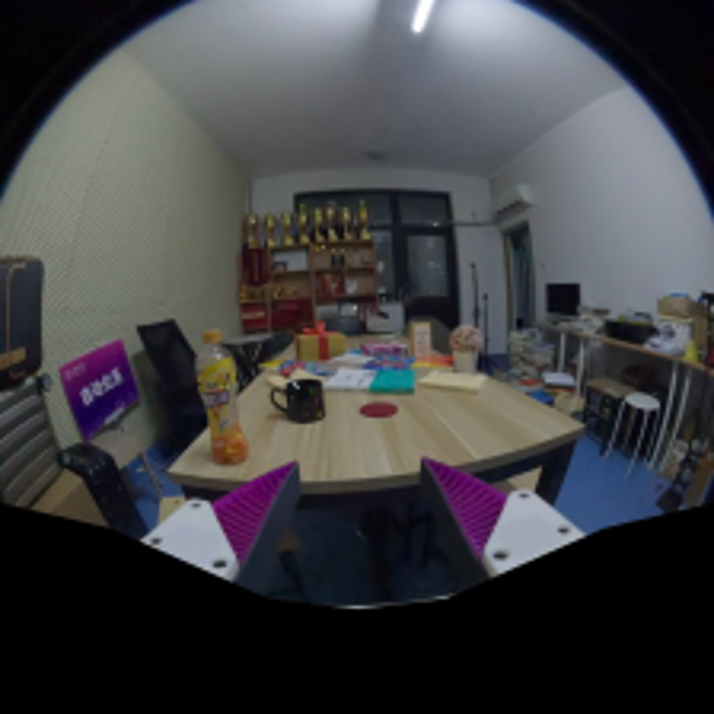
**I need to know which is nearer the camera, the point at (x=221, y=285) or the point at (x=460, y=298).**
the point at (x=221, y=285)

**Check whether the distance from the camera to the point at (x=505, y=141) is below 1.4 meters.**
no

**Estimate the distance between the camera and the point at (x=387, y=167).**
3.39 meters

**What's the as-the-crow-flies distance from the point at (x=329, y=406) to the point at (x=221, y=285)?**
2.80 meters

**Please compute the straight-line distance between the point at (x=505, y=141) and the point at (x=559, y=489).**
3.67 meters

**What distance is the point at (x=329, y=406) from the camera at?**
0.69 meters

